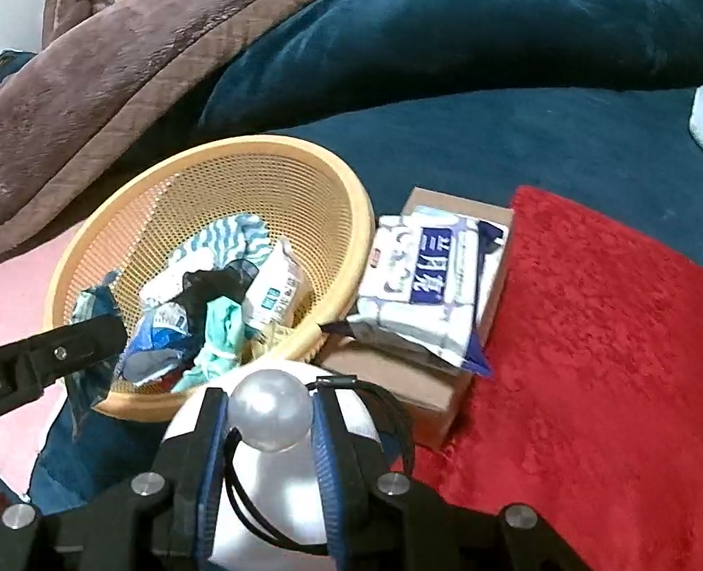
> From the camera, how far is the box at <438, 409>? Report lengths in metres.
0.228 m
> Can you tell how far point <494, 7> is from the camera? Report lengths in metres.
0.481 m
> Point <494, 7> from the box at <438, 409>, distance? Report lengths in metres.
0.545 m
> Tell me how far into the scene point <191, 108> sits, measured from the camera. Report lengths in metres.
0.532 m
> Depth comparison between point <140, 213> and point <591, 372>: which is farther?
Point <140, 213>
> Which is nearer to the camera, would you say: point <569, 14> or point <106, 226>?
Point <106, 226>
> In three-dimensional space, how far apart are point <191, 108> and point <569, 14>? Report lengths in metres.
0.578 m
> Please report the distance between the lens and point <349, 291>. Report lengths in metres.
0.252 m
